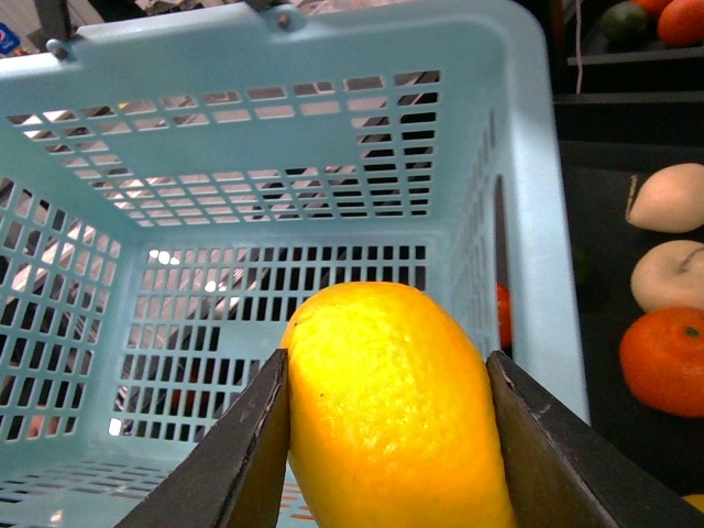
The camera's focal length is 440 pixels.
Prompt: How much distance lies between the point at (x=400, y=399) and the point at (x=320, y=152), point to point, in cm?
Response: about 24.3 centimetres

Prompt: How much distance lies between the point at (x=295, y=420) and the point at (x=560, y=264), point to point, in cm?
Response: about 11.9 centimetres

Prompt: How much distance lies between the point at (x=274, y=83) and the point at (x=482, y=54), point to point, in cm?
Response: about 11.4 centimetres

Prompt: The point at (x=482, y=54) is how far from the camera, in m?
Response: about 0.216 metres

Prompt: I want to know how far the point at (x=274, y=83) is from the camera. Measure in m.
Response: about 0.250 metres

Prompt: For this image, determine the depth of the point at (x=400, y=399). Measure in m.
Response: about 0.084 metres

